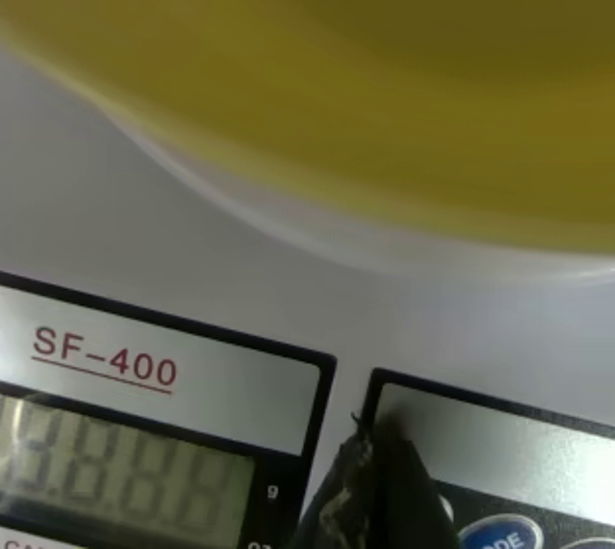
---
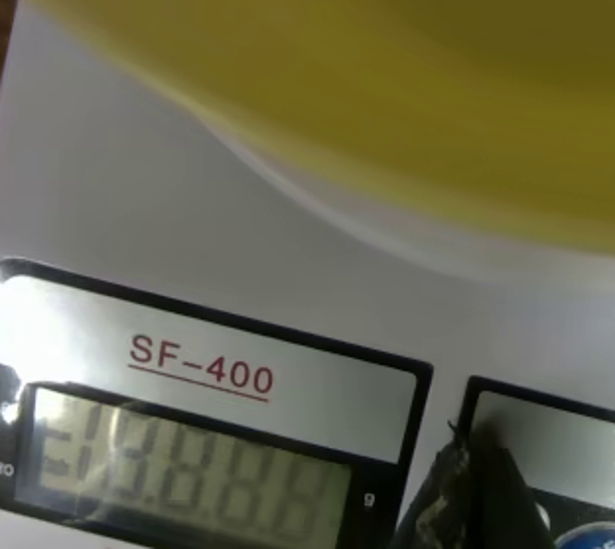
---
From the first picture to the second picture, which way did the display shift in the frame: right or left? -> Right.
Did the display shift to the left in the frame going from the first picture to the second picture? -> No.
